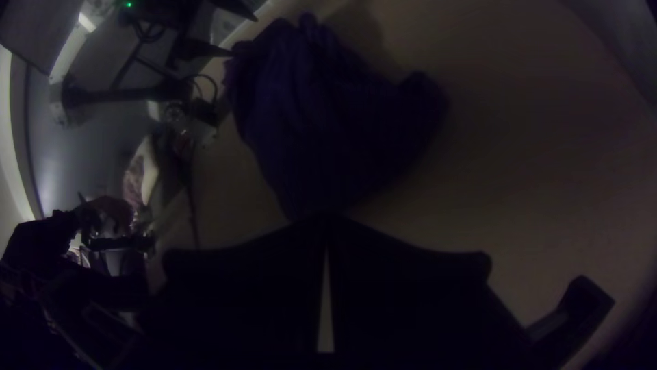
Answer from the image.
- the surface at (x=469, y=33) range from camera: 24 centimeters
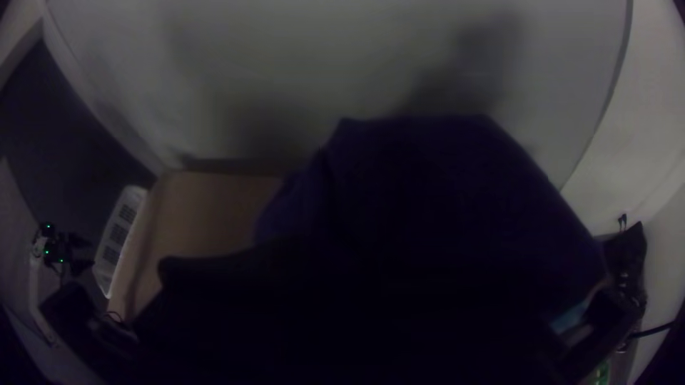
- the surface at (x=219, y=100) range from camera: 61 centimeters
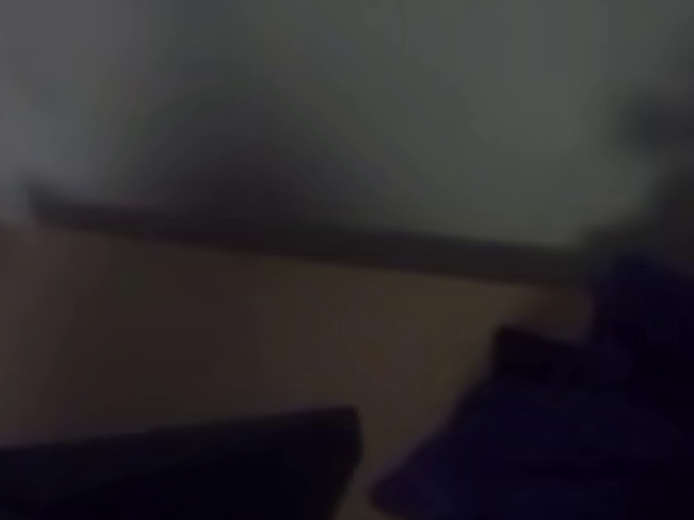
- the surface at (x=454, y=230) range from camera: 71 centimeters
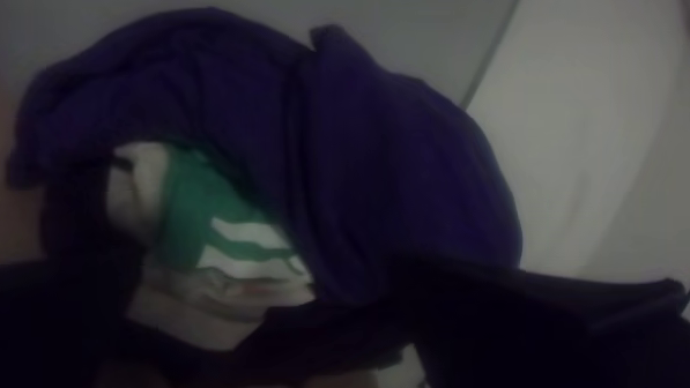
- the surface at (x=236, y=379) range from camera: 20 centimeters
